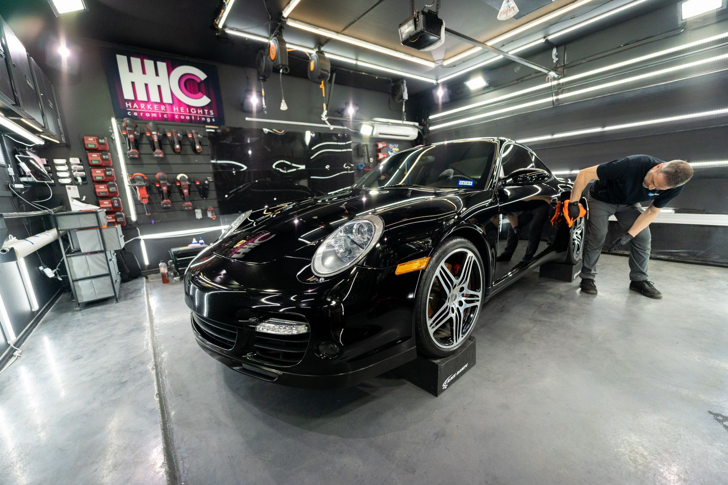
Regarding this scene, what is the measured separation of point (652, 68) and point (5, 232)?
6.94 m

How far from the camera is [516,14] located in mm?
3463

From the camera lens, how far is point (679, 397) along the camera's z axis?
50.3 inches

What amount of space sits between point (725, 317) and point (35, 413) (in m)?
4.26

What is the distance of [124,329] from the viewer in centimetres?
220

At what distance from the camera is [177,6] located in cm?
292

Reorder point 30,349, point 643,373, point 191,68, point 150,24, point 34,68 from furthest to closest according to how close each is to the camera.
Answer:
point 191,68 > point 150,24 > point 34,68 > point 30,349 > point 643,373

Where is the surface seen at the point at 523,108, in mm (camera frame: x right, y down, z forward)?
(2952, -2481, 5125)

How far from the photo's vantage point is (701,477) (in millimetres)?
922

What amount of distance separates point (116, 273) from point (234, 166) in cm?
214

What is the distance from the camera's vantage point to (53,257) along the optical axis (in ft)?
10.4

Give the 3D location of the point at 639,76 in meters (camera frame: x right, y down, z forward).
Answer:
(3.80, -2.30, 3.81)

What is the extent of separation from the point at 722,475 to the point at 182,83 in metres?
5.82

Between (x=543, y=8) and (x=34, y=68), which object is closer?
(x=34, y=68)

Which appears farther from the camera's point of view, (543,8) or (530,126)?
(530,126)

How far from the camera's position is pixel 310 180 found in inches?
204

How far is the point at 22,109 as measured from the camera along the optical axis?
2.15 m

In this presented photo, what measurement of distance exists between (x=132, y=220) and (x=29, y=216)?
4.10ft

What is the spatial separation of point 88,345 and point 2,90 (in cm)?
182

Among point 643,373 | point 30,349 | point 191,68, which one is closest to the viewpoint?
point 643,373

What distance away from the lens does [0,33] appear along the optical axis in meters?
1.95

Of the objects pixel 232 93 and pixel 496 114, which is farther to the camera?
pixel 496 114

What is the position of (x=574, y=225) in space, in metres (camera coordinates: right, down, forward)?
(2.08, -0.17, 2.73)
